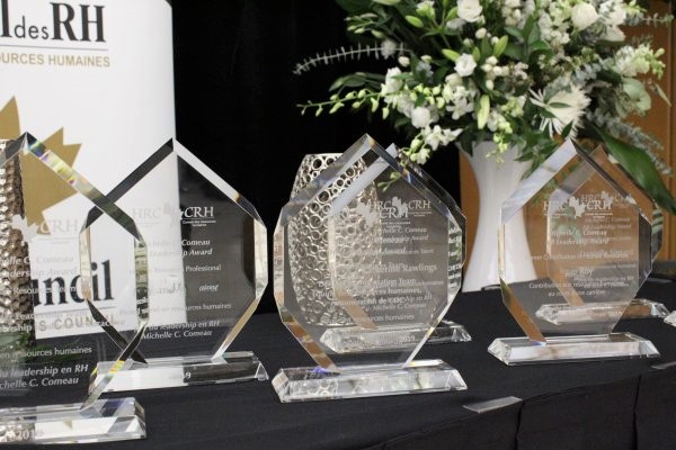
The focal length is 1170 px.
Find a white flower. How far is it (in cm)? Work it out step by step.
Position in the image: (562, 108)
Opposite edges: (542, 119), (589, 100)
Span in the image = √((589 - 542)² + (119 - 100)²) = 51 px
Actual span ≈ 7.0 cm
Distance = focal length · actual span / span in the image = 1170 · 7.0 / 51 = 160.6 cm
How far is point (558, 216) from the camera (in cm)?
121.3
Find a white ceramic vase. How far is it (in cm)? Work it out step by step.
Position in the image: (490, 217)
Opposite edges: (491, 285), (495, 144)
Span in the image = √((495 - 491)² + (285 - 144)²) = 141 px
Actual span ≈ 20.9 cm
Distance = focal length · actual span / span in the image = 1170 · 20.9 / 141 = 173.4 cm
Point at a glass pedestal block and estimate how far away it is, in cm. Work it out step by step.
Position in the image: (365, 380)
Opposite edges: (273, 385), (460, 376)
Span in the image = √((460 - 273)² + (385 - 376)²) = 187 px
Actual span ≈ 18.1 cm
Distance = focal length · actual span / span in the image = 1170 · 18.1 / 187 = 113.2 cm
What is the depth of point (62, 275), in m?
1.046
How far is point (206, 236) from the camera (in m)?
1.139
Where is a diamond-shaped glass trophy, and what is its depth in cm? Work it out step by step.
Position in the image: (365, 277)
Opposite edges: (358, 396), (372, 140)
Span in the image = √((372 - 358)² + (396 - 140)²) = 256 px
Actual span ≈ 25.2 cm
Distance = focal length · actual span / span in the image = 1170 · 25.2 / 256 = 115.2 cm
